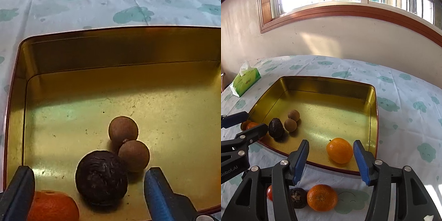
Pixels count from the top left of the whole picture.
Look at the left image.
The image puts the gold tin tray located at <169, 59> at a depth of 27.1 cm.
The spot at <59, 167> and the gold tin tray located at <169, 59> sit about 16.7 cm from each other.
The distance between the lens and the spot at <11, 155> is 15.2 cm.
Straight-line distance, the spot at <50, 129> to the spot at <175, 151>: 10.9 cm.
